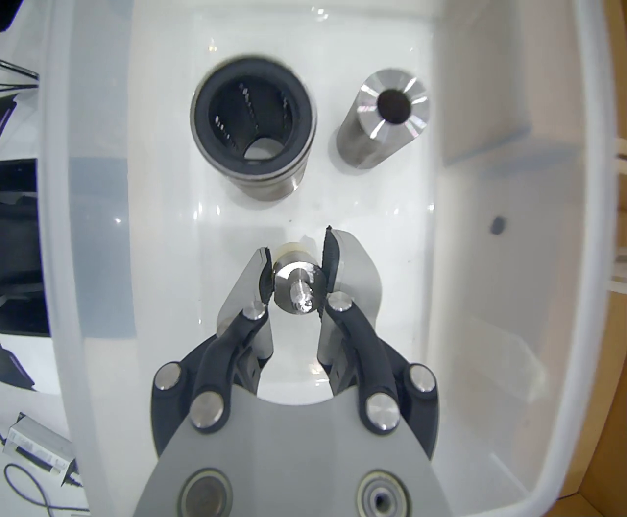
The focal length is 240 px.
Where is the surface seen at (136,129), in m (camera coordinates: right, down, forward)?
(-0.114, -0.080, 0.154)

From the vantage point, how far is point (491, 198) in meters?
0.125

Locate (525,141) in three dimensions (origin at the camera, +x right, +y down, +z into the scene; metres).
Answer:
(0.104, -0.049, 0.102)

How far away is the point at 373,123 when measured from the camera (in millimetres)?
115

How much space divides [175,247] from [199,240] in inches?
0.69

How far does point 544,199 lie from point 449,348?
0.118 meters

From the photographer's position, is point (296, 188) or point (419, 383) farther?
point (296, 188)

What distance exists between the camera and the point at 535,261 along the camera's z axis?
10.0 centimetres

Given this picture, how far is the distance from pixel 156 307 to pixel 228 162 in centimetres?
13.1

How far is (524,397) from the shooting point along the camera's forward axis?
0.103 metres

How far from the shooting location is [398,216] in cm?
17.2

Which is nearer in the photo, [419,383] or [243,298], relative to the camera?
[419,383]

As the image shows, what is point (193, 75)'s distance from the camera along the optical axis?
6.08 inches

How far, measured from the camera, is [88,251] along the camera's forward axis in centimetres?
16.0

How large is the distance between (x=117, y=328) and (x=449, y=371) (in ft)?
0.804

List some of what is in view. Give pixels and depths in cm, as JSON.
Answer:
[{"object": "black-lined linear bearing", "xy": [253, 133], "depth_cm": 14.5}, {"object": "steel sleeve", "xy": [382, 120], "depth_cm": 11.4}]

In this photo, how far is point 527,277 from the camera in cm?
10.4

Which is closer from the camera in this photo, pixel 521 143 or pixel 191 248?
pixel 521 143
